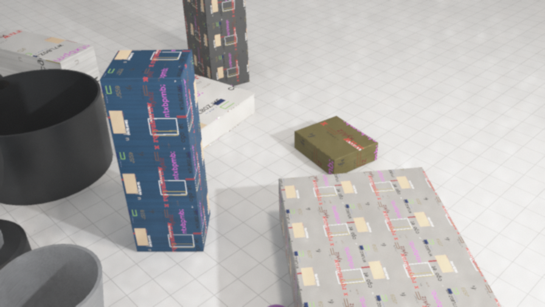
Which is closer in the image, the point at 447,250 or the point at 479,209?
the point at 447,250

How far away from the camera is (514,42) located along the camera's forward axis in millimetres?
1002

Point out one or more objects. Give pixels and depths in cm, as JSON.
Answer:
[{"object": "box", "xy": [159, 147], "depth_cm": 50.4}]

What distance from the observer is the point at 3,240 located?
54.5 centimetres

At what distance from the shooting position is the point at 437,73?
2.977 ft

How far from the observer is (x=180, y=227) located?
556 millimetres

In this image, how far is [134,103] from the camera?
1.573 ft

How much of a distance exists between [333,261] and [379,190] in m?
0.113

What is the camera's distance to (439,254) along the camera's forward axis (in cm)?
48.5

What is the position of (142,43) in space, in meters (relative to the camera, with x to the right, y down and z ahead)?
(-0.245, -0.206, 1.046)

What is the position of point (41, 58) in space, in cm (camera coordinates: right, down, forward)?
(-32.0, -13.1, 77.0)

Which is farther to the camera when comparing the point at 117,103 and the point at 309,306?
the point at 117,103

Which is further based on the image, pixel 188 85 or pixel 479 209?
pixel 479 209

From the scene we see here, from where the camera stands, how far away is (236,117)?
0.781 metres

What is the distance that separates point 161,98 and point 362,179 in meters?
0.226

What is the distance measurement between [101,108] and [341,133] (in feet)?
0.978

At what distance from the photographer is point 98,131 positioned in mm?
669

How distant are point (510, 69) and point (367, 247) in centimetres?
56.4
